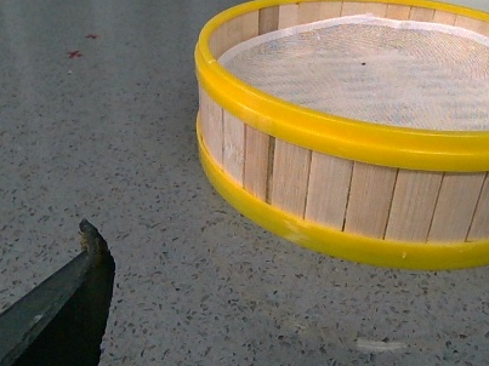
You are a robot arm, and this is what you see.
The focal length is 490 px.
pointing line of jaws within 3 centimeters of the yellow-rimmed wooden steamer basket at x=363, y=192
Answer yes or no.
no
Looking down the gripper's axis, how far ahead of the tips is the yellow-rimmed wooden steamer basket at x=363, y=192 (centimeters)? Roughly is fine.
around 8 centimeters
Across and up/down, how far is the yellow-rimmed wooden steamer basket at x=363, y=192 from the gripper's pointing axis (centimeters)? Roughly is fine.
3 centimeters to the right, 4 centimeters down
